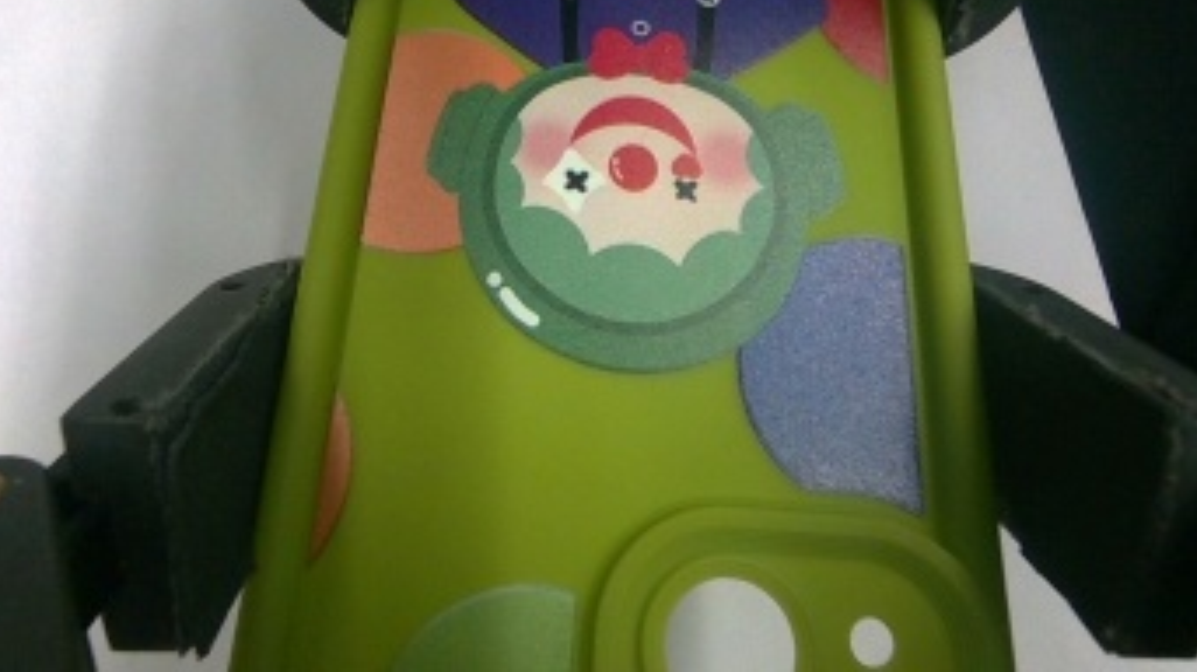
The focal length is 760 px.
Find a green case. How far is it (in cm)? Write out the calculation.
Pixel: (628, 418)
Edge pixels: (309, 251), (964, 251)
Span in the image = 964 - 309 = 655 px
Physical span: about 6.8 cm
Distance from the camera = focal length * physical span / span in the image = 760 * 6.8 / 655 = 7.9 cm
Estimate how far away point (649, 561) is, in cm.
6.9
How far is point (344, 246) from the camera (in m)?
0.080
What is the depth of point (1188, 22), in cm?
28.8
